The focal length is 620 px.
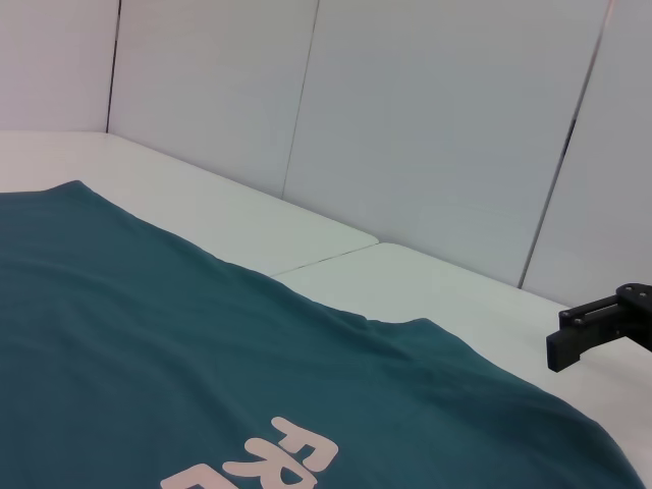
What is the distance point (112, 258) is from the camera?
23.28 inches

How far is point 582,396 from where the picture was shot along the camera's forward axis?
1.781 feet

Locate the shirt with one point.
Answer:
[204, 346]

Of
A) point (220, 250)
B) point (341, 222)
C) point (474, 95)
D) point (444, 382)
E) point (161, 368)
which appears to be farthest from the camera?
point (341, 222)

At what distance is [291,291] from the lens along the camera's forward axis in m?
0.590

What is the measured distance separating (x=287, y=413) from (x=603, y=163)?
20.70 inches

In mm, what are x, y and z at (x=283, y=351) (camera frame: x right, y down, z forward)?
(-28, 81, 486)

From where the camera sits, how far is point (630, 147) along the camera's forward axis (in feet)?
2.360

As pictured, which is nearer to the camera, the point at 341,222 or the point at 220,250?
the point at 220,250

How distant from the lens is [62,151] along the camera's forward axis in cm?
95.1

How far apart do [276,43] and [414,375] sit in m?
0.627

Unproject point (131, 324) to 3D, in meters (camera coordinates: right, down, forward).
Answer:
(-0.144, 0.058, 0.477)

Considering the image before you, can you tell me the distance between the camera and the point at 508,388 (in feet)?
1.633

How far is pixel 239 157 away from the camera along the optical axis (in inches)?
39.86

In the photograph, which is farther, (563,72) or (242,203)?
(242,203)

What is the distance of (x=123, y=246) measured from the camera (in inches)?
24.61

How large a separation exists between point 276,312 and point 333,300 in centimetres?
8.8

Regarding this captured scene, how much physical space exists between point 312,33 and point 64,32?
41.3cm
